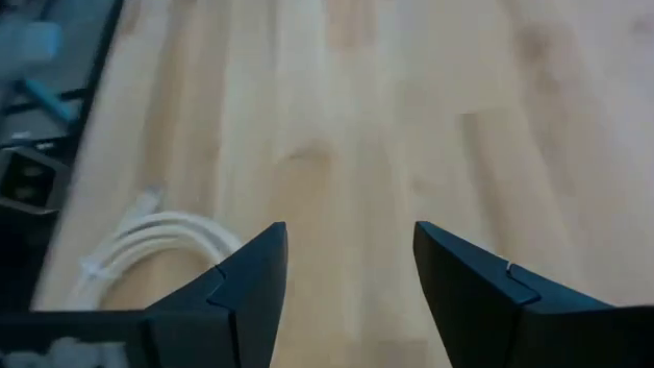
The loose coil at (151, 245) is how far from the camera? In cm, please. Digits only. 25
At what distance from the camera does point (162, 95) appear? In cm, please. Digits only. 31
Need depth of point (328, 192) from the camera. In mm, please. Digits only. 233
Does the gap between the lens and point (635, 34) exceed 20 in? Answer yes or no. No
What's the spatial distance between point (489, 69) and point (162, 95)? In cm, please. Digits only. 27
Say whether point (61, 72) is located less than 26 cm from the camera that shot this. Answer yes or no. No
